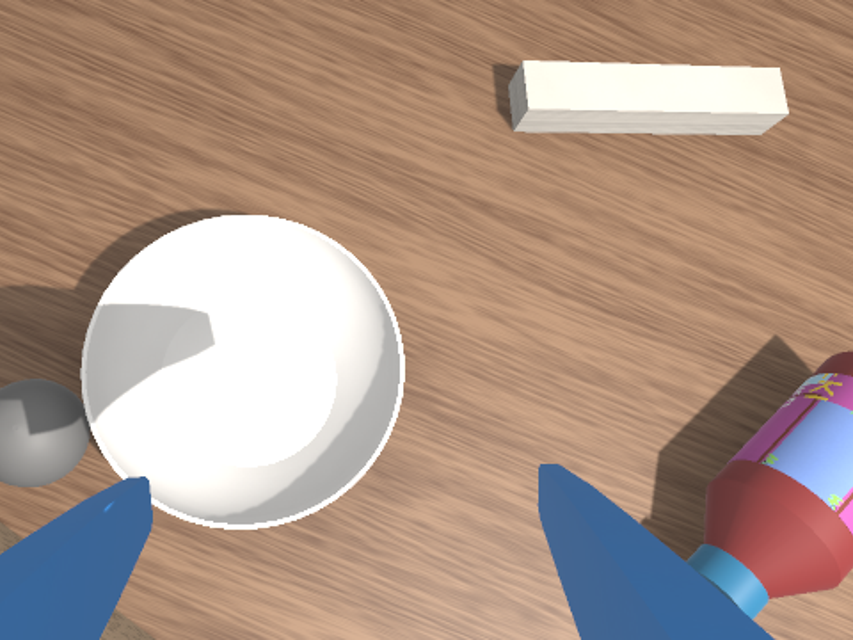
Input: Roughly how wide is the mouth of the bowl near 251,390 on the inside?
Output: 11.5 cm.
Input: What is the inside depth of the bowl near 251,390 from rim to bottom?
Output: 3.4 cm.
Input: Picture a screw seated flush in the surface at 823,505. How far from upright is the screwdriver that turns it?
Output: 12°.
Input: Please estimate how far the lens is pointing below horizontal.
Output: 72°.
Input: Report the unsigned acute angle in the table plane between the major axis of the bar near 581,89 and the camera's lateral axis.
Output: 4°.
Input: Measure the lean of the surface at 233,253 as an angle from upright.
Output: 35°.
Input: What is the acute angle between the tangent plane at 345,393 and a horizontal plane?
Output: 47°.
